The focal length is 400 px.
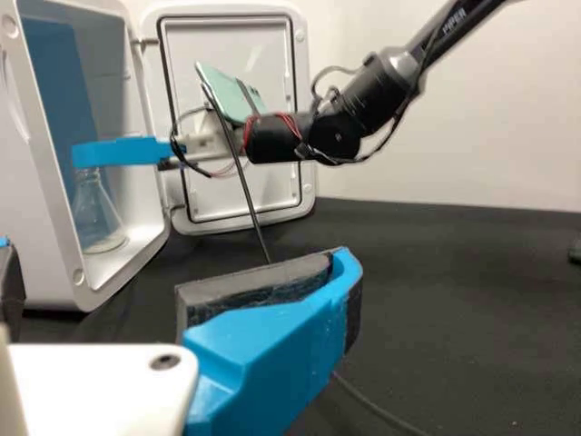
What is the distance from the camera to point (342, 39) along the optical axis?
74.5 cm

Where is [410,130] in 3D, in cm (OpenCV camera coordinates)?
(22.7, -16.5, 75.7)

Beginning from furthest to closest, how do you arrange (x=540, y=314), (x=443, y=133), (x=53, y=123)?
(x=443, y=133) → (x=53, y=123) → (x=540, y=314)

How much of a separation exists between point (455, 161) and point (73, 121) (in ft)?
2.073

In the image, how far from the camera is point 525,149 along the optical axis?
2.305ft

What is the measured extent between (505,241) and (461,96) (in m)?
0.263

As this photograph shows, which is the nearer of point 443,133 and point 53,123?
point 53,123

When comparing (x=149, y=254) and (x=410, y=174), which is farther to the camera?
(x=410, y=174)

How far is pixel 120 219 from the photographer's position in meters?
0.666

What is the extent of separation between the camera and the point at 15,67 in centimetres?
38.5

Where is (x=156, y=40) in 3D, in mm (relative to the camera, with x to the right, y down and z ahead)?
(-195, -264, 607)

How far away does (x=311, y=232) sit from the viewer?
69.4 cm

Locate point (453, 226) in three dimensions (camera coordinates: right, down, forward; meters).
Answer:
(0.273, 0.012, 0.676)

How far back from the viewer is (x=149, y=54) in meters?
0.608

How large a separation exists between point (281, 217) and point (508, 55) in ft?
1.501

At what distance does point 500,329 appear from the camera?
42.5 centimetres

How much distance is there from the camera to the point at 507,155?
71.5 centimetres

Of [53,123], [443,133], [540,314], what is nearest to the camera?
[540,314]

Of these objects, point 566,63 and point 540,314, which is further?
point 566,63

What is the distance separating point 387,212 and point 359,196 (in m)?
0.089

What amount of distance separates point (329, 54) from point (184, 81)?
284 mm

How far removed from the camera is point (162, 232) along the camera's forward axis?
675 millimetres
